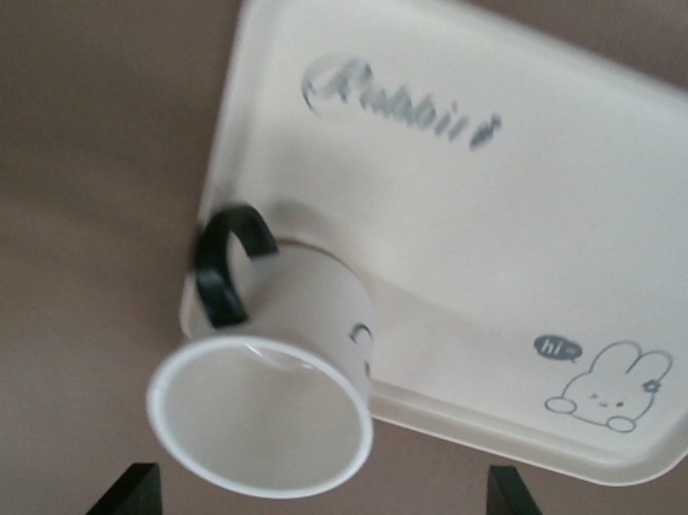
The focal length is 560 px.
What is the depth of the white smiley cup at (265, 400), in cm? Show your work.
Actual span ≈ 12.1 cm
Edges: (235, 490), (316, 249)
Span in the image = √((316 - 235)² + (490 - 249)²) = 254 px
Distance = focal length × actual span / span in the image = 560 × 12.1 / 254 = 26.7 cm
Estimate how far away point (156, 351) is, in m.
0.333
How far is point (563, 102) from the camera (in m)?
0.235
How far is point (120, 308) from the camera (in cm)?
31.7
